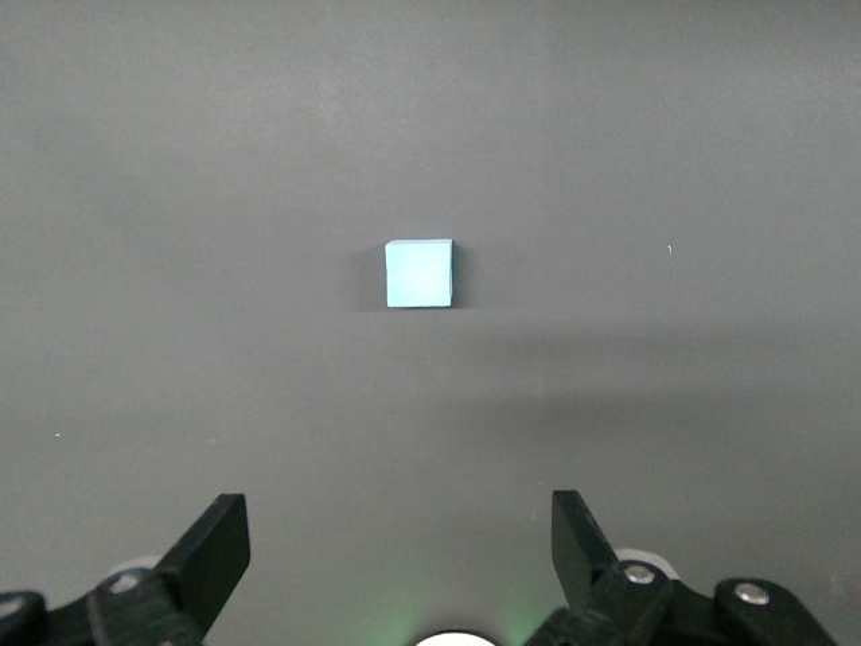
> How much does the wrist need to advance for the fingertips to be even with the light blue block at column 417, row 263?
340mm from the fingertips.
